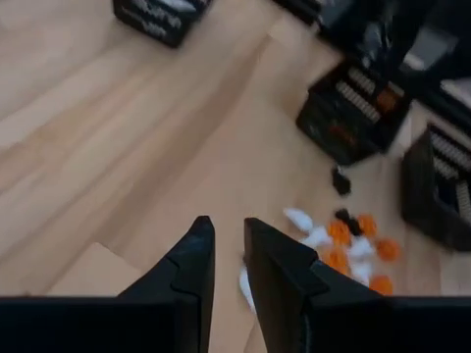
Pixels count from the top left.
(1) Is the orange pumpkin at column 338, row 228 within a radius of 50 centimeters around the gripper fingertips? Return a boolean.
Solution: true
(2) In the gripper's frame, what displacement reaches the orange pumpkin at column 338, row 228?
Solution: right by 12.2 centimeters / down by 10.1 centimeters / forward by 18.7 centimeters
